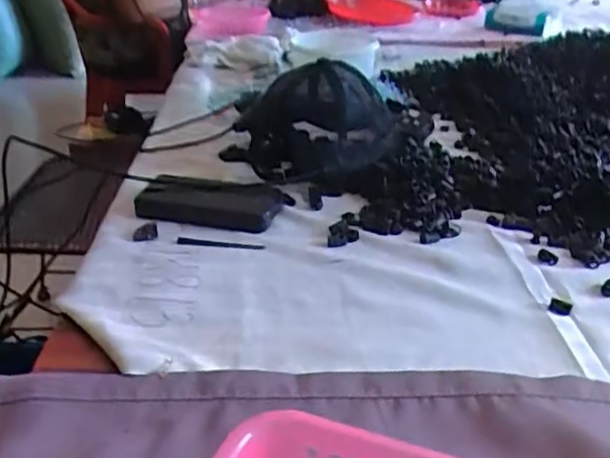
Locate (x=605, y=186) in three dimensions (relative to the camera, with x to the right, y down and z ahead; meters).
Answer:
(0.334, -0.048, 0.722)

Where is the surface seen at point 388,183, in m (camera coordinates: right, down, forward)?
(0.101, -0.055, 0.783)

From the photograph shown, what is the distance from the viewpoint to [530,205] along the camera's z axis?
732mm

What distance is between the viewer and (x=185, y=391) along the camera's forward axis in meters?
0.50

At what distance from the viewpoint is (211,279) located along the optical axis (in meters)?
0.64

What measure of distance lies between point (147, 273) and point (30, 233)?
470mm

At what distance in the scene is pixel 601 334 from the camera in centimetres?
56.1

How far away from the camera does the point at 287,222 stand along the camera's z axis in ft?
2.44

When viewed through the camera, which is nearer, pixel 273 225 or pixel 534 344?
pixel 534 344

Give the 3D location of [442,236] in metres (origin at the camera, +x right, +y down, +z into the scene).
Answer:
(0.149, 0.008, 0.707)

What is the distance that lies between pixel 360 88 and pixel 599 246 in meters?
0.39

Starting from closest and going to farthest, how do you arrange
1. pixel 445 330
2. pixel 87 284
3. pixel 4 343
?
pixel 445 330, pixel 87 284, pixel 4 343

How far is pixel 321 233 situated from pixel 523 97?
47.7 cm

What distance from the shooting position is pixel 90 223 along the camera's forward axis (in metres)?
0.94

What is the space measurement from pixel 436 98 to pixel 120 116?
1019mm

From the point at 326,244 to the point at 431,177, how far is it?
168mm

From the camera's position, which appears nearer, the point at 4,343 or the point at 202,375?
the point at 202,375

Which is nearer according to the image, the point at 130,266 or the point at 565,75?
the point at 130,266

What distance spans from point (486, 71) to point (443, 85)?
7.3 cm

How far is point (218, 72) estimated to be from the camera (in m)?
1.35

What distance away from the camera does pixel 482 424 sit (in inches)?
18.06

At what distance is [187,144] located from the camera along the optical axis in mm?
1014

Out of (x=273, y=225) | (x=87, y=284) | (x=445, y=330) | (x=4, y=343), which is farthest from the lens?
(x=4, y=343)
